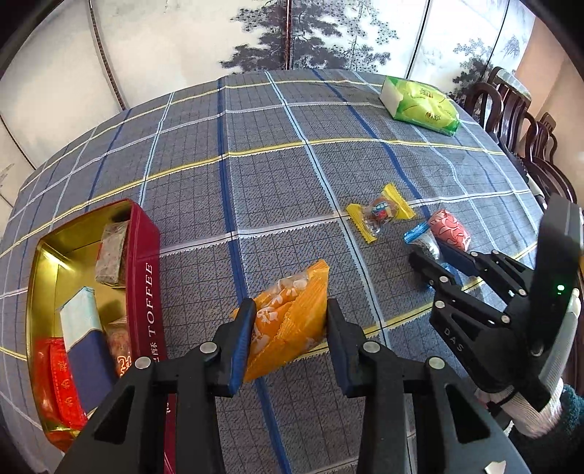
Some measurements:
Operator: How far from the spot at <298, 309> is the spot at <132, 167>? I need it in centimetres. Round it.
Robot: 30
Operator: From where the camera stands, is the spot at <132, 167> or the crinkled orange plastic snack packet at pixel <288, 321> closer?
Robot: crinkled orange plastic snack packet at pixel <288, 321>
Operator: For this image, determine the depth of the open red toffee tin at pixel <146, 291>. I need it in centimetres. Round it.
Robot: 14
